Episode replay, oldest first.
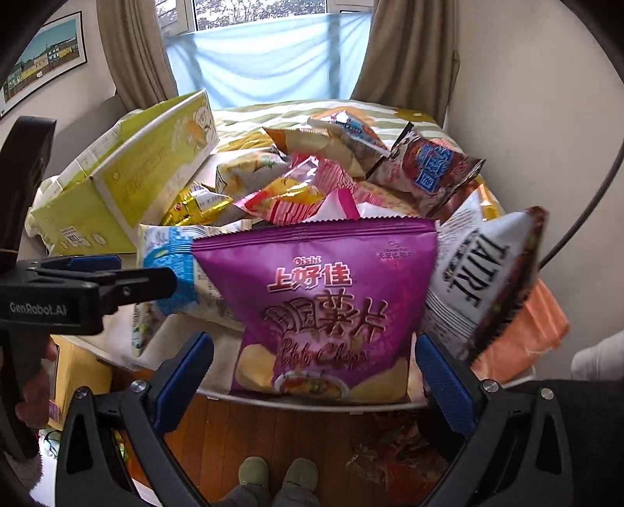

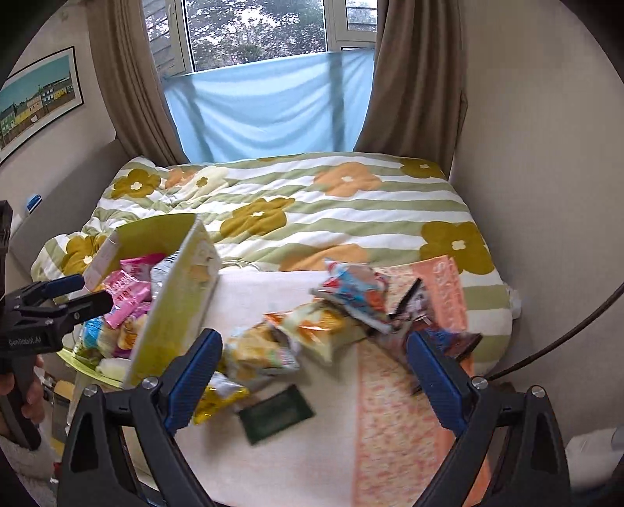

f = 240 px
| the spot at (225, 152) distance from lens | 143.3 centimeters |
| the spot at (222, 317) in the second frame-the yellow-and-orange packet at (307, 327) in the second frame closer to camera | The yellow-and-orange packet at (307, 327) in the second frame |
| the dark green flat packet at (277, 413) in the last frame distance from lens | 27.8 centimeters |
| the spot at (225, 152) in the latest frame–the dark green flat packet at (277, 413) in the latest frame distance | 161.1 centimeters |
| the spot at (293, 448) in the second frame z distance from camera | 24.5 centimeters |
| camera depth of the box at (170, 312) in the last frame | 28.7 centimeters |
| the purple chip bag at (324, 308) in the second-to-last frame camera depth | 11.8 centimeters |
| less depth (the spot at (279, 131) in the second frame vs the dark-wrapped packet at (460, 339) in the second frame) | The dark-wrapped packet at (460, 339) in the second frame |
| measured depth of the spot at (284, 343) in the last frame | 28.4 centimeters |
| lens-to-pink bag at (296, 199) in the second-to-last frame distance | 20.6 centimeters |
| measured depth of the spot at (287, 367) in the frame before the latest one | 12.7 centimeters |
